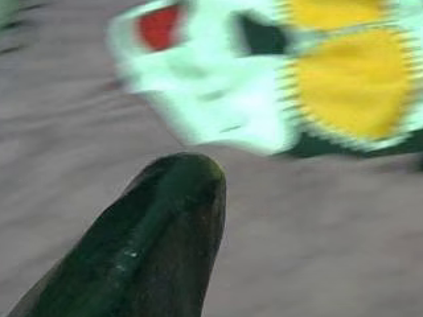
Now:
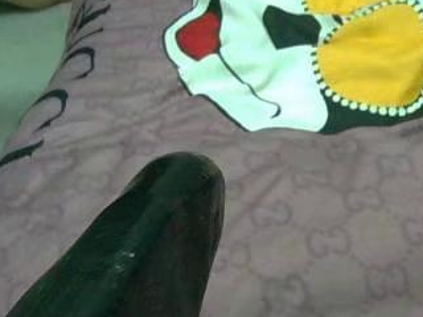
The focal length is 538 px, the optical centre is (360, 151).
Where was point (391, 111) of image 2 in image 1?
[365, 142]
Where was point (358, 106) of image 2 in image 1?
[329, 131]
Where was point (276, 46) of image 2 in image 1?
[244, 53]
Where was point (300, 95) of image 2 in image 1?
[264, 110]
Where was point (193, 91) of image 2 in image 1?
[141, 87]
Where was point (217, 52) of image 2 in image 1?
[175, 48]
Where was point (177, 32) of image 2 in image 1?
[134, 20]
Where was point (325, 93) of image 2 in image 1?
[293, 111]
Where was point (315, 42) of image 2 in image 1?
[288, 56]
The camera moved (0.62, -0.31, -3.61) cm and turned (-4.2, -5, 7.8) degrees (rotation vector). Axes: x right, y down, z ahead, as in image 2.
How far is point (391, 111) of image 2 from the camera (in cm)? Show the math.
In image 1: (365, 142)
Lens distortion: small
With the camera's turn undone = (365, 142) rotated by (4.2, 5, -7.8) degrees = (408, 99)
Shift in x = 408 - 391 = 17 px
Pixels from centre = 408 - 360 = 48 px
Depth = (focal length * move right - pixels from centre * move ahead) / shift = (538 * 0.62 - 48 * (-3.61)) / 17 = (333.56 - (-173.28)) / 17 = 506.84 / 17 = 29.8 cm
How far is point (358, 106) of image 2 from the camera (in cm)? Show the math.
In image 1: (329, 131)
Lens distortion: small
With the camera's turn undone = (329, 131) rotated by (4.2, 5, -7.8) degrees = (371, 93)
Shift in x = 371 - 358 = 13 px
Pixels from centre = 371 - 360 = 11 px
Depth = (focal length * move right - pixels from centre * move ahead) / shift = (538 * 0.62 - 11 * (-3.61)) / 13 = (333.56 - (-39.71)) / 13 = 373.27 / 13 = 28.7 cm
